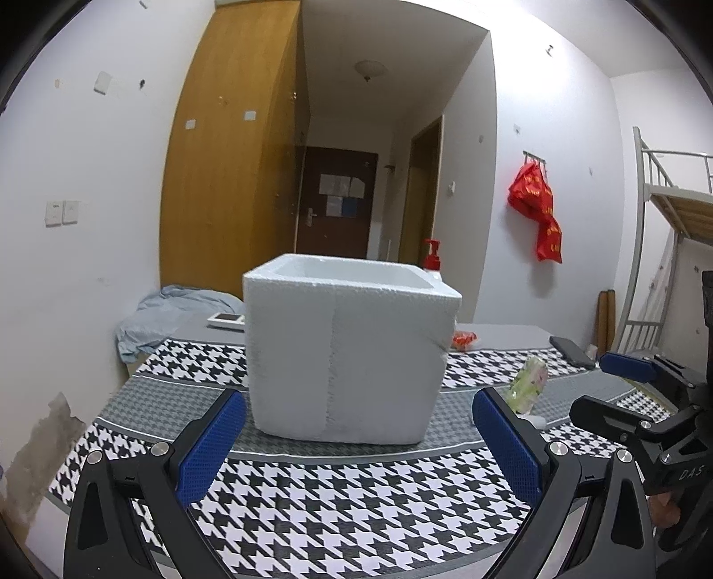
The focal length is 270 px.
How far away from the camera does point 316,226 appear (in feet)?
12.239

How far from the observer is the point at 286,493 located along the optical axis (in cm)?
18.5

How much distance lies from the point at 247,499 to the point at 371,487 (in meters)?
0.107

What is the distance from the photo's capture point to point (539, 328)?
2.226ft

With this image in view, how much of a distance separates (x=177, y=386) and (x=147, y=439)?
0.104 meters

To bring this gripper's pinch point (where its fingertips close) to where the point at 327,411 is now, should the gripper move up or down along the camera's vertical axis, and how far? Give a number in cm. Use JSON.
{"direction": "down", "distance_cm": 5.7}

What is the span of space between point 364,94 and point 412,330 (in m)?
3.393

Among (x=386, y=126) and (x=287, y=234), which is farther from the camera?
(x=386, y=126)

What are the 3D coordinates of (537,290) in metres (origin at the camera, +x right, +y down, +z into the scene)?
(1.167, -0.130, 1.511)

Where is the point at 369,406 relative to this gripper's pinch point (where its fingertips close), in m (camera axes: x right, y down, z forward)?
(0.010, 0.052, 0.105)

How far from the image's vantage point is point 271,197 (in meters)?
1.664

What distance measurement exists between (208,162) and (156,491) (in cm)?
156.2

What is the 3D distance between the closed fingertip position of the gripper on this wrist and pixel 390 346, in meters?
0.092

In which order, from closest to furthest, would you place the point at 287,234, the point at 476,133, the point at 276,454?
the point at 276,454 → the point at 476,133 → the point at 287,234

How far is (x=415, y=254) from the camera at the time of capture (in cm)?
289.1

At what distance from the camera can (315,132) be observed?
3.297 meters

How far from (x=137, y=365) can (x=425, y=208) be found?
8.846 ft

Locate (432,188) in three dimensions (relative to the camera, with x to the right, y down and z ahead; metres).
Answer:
(0.649, -1.070, 2.176)

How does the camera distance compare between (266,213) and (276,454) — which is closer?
(276,454)

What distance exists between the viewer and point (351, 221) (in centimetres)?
377.4

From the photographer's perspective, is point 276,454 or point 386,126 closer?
point 276,454

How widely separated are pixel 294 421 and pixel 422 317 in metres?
0.149

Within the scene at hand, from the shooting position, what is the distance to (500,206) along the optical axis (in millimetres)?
1317

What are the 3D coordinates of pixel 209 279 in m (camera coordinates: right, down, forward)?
(-0.821, -0.171, 1.345)

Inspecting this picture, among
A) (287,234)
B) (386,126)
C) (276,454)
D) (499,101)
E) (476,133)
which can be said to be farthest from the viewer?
(386,126)

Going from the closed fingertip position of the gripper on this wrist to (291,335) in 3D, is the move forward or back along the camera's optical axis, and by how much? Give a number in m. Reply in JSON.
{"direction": "forward", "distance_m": 0.080}

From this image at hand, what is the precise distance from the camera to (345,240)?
385.3 centimetres
